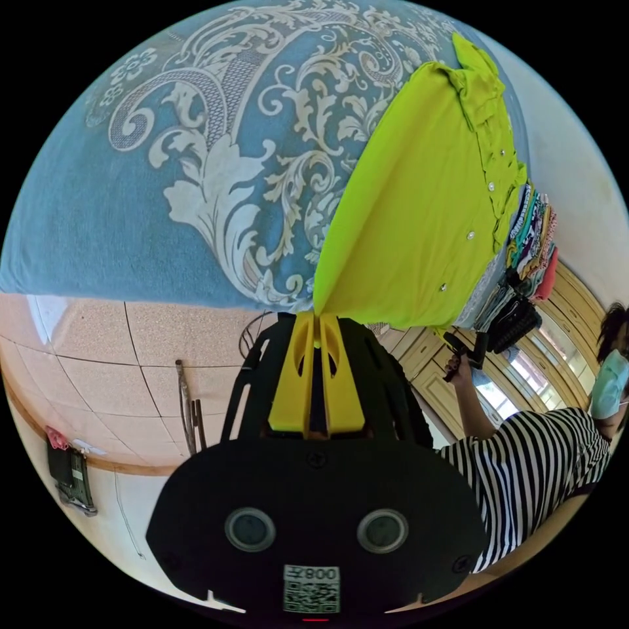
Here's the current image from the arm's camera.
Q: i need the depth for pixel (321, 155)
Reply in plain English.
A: From the viewpoint of this photo, pixel (321, 155) is 0.121 m away.
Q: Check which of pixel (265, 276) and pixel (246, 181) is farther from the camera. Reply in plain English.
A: Of pixel (265, 276) and pixel (246, 181), the one with the larger depth is pixel (265, 276).
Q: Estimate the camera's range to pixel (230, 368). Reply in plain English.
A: The z-distance from the camera to pixel (230, 368) is 1.203 m.
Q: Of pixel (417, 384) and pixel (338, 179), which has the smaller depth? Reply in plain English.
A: Looking at pixel (417, 384) and pixel (338, 179), the camera sits closer to pixel (338, 179).
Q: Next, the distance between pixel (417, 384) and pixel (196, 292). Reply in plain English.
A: The direct distance between pixel (417, 384) and pixel (196, 292) works out to 2.629 m.
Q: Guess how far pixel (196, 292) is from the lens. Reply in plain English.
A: Pixel (196, 292) is at a depth of 0.153 m.
